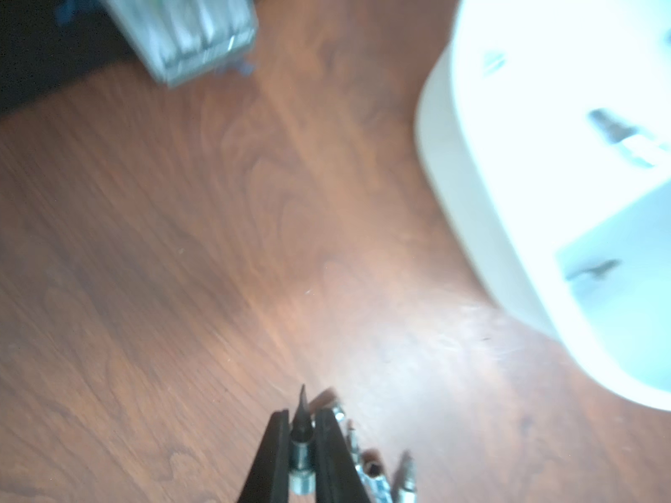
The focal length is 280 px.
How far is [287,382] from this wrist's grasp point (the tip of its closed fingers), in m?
0.075

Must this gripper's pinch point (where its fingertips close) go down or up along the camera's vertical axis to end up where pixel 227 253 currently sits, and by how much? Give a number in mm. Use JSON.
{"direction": "up", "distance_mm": 52}

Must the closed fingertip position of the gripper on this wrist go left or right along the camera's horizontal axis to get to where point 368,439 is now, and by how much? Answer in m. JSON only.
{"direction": "right", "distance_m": 0.030}

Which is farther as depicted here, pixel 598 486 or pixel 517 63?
pixel 598 486

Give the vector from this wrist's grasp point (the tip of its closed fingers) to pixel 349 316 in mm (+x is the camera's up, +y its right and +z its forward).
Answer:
(17, 18, 72)

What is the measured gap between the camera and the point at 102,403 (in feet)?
0.497

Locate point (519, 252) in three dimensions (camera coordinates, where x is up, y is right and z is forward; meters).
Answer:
(-0.001, 0.061, 0.103)

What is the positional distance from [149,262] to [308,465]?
134 mm

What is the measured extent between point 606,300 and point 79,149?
28.9 cm

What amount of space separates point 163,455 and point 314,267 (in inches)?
5.56

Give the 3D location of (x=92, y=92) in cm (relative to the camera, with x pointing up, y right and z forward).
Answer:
(8.1, -13.2, 14.1)

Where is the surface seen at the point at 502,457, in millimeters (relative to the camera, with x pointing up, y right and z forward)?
(-118, 100, 181)

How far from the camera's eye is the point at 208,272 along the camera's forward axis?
0.155 metres

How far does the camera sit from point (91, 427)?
152 millimetres

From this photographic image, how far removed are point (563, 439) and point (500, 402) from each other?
45 millimetres

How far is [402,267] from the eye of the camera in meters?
0.167

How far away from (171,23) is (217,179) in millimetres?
67

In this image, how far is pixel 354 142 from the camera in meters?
0.160

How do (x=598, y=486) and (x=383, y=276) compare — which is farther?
(x=598, y=486)

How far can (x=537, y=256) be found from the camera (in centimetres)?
10.3

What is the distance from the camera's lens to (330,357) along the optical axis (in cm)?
16.5

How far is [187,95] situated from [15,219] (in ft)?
0.389

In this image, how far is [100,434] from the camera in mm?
152

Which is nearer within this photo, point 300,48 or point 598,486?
point 300,48

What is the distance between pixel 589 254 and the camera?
0.170 m
